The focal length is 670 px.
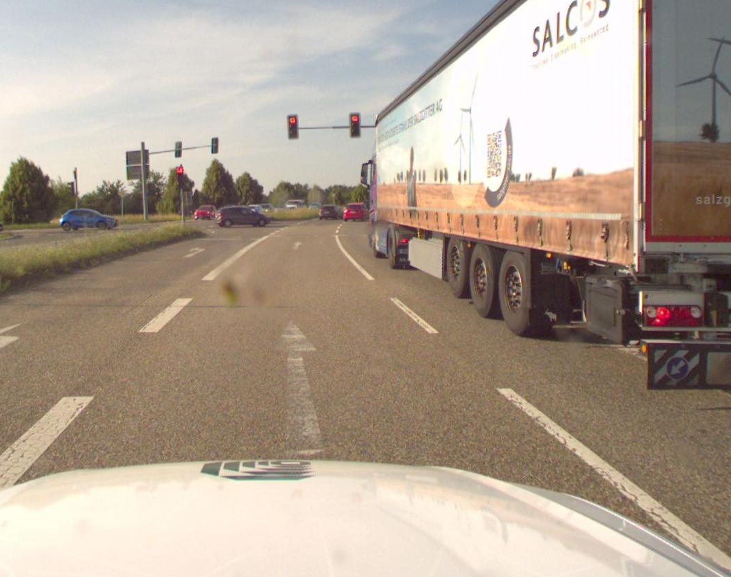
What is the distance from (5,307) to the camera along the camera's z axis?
9783mm

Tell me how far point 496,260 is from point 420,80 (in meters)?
4.87

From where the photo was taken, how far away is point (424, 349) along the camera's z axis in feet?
23.9

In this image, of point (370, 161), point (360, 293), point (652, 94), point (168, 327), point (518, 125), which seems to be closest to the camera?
point (652, 94)

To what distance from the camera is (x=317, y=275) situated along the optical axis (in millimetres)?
14858

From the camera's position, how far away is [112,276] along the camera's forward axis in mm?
14447

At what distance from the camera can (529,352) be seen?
7450mm

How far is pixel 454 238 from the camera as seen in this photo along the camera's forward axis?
1084 centimetres

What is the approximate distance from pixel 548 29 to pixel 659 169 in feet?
7.14

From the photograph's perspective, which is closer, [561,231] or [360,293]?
[561,231]

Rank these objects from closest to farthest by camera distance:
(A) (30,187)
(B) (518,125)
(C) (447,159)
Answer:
1. (B) (518,125)
2. (C) (447,159)
3. (A) (30,187)

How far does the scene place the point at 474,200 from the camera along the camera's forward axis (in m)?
9.48

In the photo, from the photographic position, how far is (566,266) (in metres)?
7.35

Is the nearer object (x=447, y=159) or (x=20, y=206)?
(x=447, y=159)

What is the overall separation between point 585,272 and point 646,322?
1.61 meters

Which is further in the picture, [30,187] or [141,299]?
[30,187]

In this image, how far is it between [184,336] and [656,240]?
16.4 feet

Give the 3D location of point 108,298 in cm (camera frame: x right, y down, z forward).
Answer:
(-434, 21, 1084)

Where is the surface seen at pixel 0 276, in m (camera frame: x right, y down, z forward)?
(-7.01, -0.16, 11.95)

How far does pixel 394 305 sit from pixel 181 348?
4.26 m

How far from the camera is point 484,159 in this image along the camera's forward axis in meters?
9.00

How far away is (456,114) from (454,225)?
1.66 metres

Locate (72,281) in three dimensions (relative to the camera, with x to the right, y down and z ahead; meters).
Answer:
(-6.17, -0.09, 13.38)
